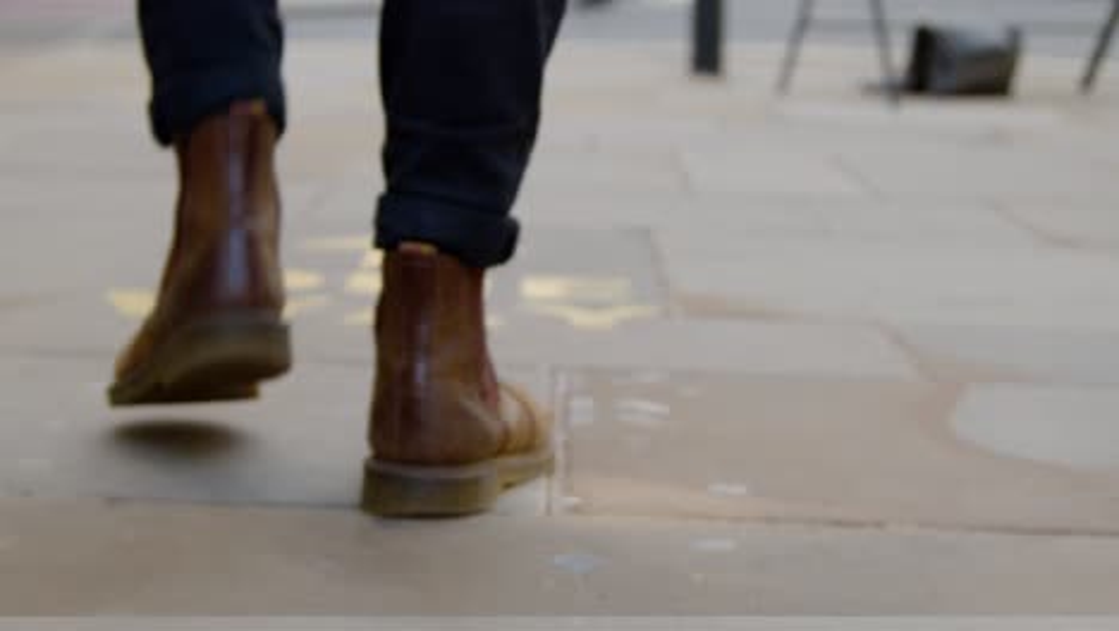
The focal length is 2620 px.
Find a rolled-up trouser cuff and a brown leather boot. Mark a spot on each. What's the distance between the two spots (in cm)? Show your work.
Rolled-up trouser cuff: at (445, 228), depth ≈ 182.8 cm
Brown leather boot: at (216, 273), depth ≈ 197.0 cm
Gap in the image plane ≈ 18.1 cm
Depth gap = 197.0 − 182.8 = 14.2 cm
Distance = √(gap in the image plane² + depth gap²) = √(18.1² + 14.2²) = 23.0 cm
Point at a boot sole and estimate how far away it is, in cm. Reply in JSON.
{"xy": [445, 486], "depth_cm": 189.5}
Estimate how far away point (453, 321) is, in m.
1.892
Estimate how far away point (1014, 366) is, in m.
2.439
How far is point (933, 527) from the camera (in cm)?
193.0
